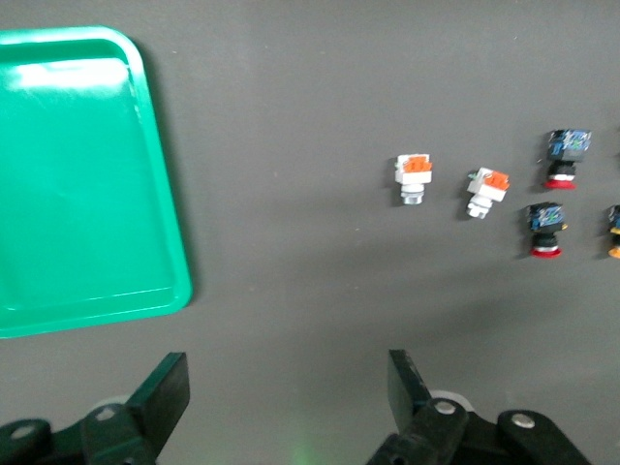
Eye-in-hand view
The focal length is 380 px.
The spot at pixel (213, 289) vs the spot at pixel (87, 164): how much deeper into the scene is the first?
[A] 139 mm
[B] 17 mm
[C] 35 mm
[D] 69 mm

D

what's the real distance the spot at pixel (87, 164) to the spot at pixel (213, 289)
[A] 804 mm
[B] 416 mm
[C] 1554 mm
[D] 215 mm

D

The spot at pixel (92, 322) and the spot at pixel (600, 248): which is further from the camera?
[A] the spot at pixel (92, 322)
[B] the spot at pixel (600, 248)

B

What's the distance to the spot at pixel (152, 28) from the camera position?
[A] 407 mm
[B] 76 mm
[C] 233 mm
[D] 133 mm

A

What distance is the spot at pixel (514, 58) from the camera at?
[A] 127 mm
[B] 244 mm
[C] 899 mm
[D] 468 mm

D

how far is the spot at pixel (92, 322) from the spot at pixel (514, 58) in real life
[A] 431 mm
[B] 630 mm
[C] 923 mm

B

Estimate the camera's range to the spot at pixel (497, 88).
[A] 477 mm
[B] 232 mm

A

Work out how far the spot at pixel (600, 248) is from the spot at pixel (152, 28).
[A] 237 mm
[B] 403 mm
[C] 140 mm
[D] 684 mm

D

